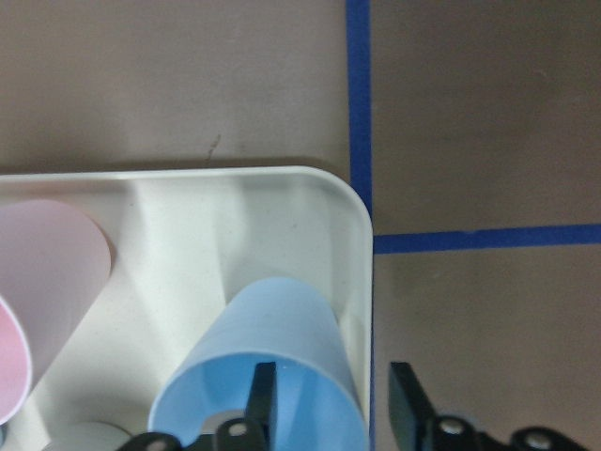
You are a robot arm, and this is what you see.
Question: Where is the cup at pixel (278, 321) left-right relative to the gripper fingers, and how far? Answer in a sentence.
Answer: The TCP must translate sideways to align with the cup at pixel (278, 321), by 2.2 cm to the left.

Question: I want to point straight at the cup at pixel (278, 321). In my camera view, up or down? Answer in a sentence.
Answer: The gripper, to aim squarely at the cup at pixel (278, 321), must move in the image up.

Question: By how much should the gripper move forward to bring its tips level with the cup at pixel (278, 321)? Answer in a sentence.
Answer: The cup at pixel (278, 321) lies ahead of the gripper tips, along the gripper axis, by 1.3 cm.

